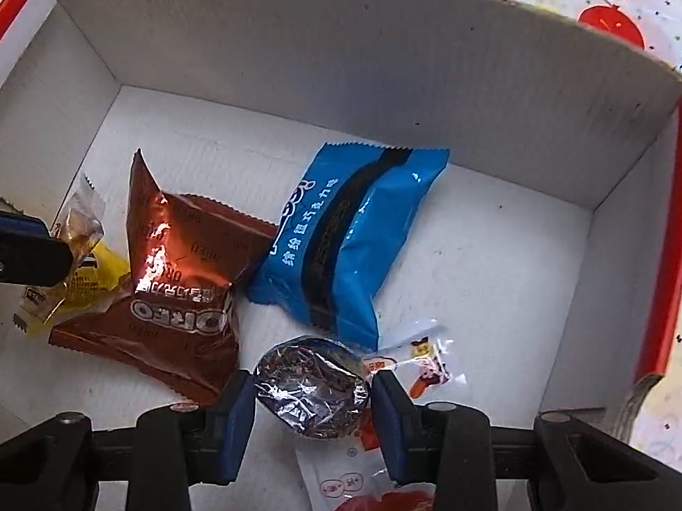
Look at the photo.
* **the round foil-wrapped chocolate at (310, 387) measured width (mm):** 31
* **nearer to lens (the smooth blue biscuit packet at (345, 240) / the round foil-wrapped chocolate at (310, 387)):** round foil-wrapped chocolate
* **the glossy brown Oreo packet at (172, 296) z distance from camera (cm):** 19
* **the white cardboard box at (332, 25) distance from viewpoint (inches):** 7
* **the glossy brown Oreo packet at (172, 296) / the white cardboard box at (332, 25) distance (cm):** 12
